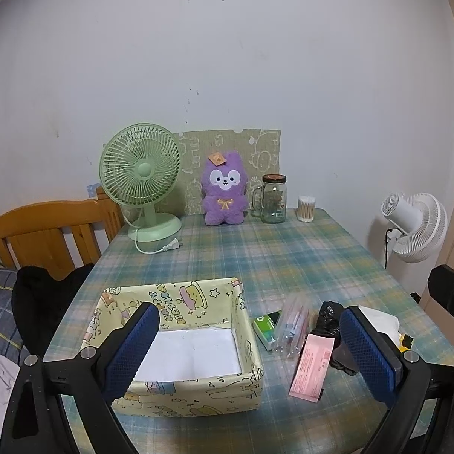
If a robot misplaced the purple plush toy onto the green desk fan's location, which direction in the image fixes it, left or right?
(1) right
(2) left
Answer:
1
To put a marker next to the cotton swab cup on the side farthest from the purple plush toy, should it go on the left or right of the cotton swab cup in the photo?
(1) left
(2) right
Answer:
2
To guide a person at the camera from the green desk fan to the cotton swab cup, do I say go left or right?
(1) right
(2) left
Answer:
1
